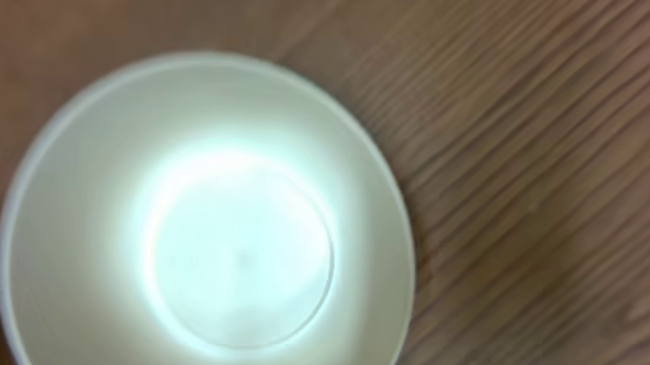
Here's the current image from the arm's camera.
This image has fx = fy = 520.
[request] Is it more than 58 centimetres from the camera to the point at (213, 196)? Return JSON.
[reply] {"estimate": false}
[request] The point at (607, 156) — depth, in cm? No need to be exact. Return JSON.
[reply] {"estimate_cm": 24}
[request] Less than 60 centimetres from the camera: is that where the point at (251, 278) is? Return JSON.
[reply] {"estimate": true}
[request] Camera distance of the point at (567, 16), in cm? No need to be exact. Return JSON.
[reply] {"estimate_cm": 25}
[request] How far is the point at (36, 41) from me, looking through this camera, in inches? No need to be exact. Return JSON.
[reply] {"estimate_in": 11}
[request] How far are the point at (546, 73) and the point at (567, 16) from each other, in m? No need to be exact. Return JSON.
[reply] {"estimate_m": 0.03}
